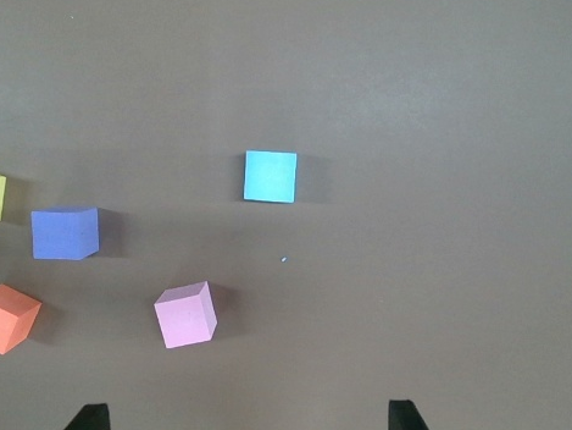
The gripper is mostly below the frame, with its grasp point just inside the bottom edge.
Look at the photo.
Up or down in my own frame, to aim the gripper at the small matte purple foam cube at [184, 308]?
Down.
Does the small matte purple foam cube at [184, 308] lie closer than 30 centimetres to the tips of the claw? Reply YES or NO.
NO.
